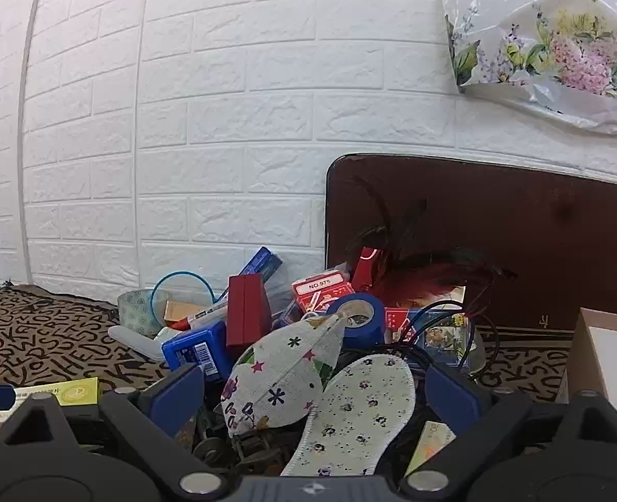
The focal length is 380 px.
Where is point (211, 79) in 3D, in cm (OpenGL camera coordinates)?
(-14.8, 26.4, -53.3)

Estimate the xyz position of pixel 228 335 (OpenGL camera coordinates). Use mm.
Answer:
(-73, -76, -335)

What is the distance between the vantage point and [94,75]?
1.870ft

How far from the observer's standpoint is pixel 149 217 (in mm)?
597

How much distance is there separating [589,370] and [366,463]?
0.545ft

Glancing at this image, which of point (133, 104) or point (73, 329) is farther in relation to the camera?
point (133, 104)

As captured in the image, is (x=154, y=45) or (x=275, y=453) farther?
(x=154, y=45)

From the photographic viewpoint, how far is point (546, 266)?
18.19 inches

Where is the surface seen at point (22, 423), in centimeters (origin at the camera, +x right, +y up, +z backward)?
(-6.6, -3.8, -6.3)

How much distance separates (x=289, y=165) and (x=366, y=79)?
163 millimetres

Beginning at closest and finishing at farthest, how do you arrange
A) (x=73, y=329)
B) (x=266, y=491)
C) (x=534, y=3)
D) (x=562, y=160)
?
(x=266, y=491) < (x=534, y=3) < (x=562, y=160) < (x=73, y=329)

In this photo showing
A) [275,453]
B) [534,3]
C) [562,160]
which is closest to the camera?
[275,453]

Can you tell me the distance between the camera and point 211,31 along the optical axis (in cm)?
51.7

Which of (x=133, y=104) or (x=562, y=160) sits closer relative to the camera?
(x=562, y=160)

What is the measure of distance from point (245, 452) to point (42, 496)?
0.21 m

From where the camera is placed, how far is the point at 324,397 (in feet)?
0.94

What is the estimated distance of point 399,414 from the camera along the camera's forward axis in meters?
0.26

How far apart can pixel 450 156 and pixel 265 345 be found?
1.235 feet

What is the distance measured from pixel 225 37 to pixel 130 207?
0.32 metres

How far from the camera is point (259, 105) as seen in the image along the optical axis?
52.7cm

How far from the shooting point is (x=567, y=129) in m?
0.44

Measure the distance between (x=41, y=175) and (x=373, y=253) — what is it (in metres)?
0.66

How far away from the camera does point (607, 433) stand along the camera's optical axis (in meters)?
0.06
